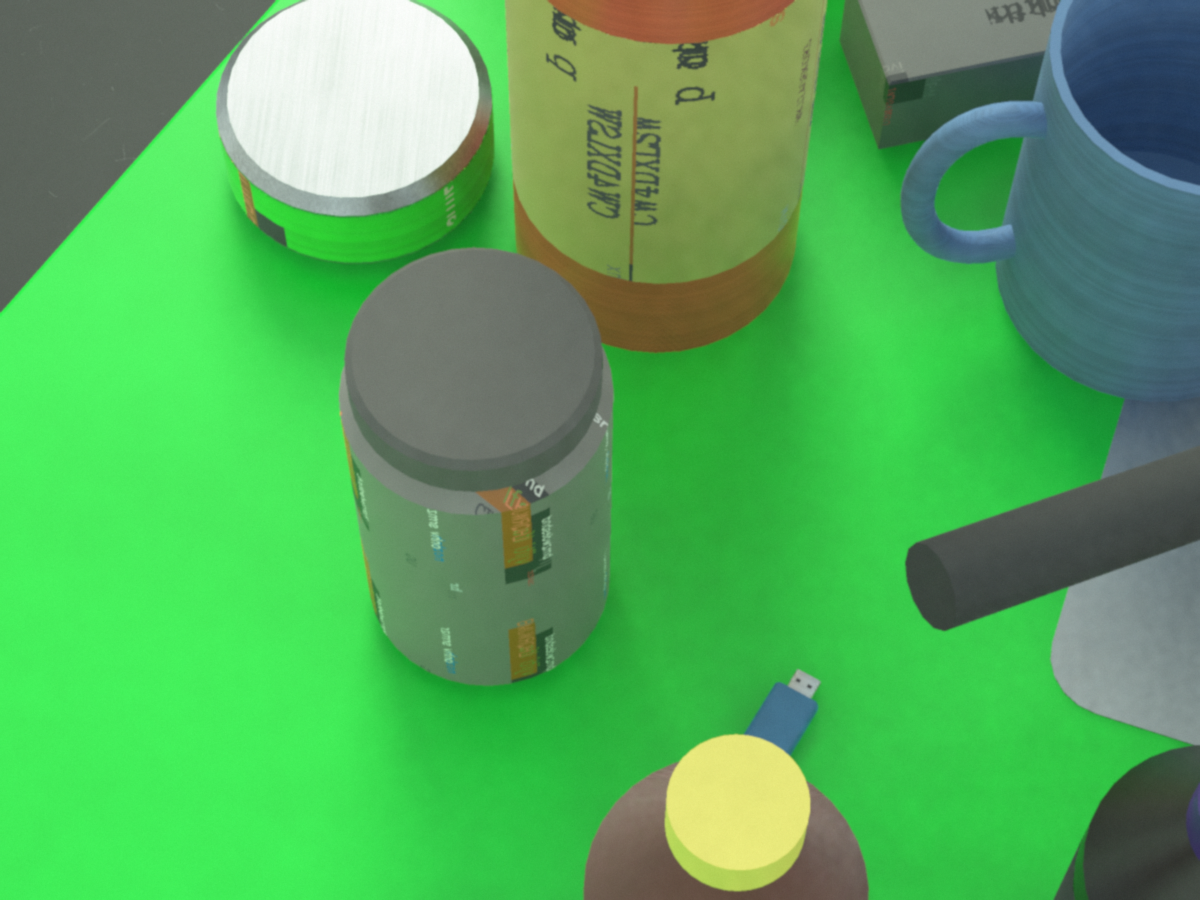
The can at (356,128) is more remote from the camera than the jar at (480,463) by 16cm.
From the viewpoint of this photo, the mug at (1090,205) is 74cm away.
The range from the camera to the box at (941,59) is 83cm.
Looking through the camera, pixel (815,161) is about 85cm away.
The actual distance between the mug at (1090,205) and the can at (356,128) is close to 22cm.
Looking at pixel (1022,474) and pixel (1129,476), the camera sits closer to pixel (1129,476).
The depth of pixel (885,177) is 85cm.
